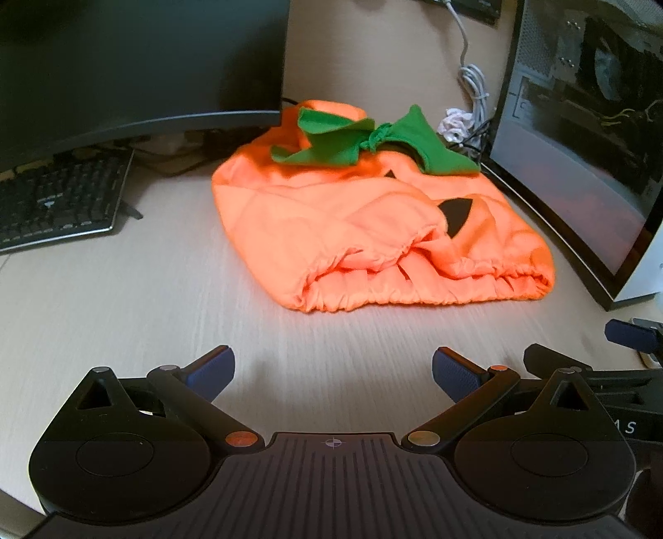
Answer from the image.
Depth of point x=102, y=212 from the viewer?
About 23 centimetres.

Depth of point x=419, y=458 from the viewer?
About 5 centimetres.

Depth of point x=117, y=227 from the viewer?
About 25 centimetres.

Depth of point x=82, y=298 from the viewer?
About 17 centimetres.

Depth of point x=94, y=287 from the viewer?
About 18 centimetres.

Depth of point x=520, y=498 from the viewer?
About 4 centimetres.

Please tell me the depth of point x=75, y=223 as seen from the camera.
About 22 centimetres.

